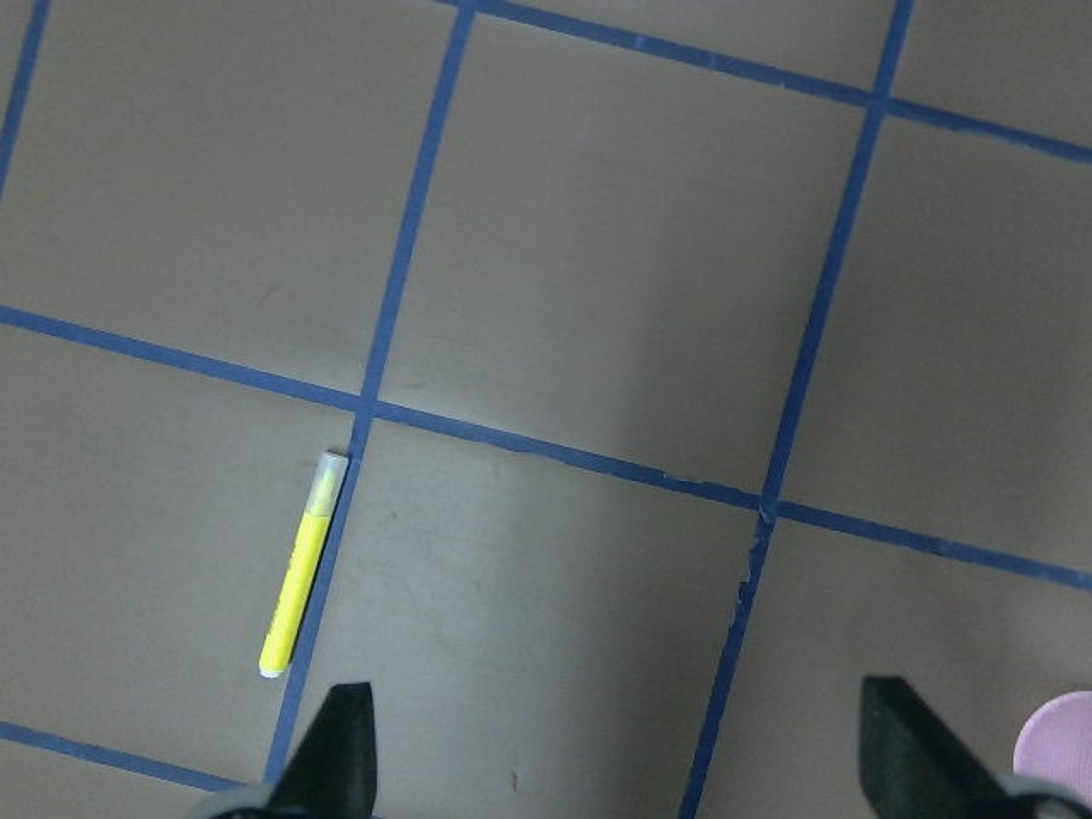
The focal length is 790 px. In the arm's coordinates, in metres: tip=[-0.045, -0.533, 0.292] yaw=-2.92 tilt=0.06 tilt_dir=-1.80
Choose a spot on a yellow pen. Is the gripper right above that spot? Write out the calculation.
Yellow pen: at (278, 647)
Where the gripper would land: (559, 486)
Gap right in the picture ≈ -0.160 m
Gap up in the picture ≈ -0.087 m
Picture right, in the arm's axes = (cos(yaw), sin(yaw)) = (cos(-2.92), sin(-2.92)) = (-0.976, -0.220)
Picture up, in the arm's axes = (-sin(yaw), cos(yaw)) = (0.220, -0.976)
Move = gap right × picture right + gap up × picture up = -0.160 × (-0.976, -0.220) + (-0.087) × (0.220, -0.976) = (0.137, 0.120) m
New position = tip + move = (-0.045, -0.533) + (0.137, 0.120) = (0.092, -0.413) m
Distance to move = √(0.137² + 0.120²) = 0.182 m
Lined up (within 0.02 m)? 0.182 ≥ 0.02, so no
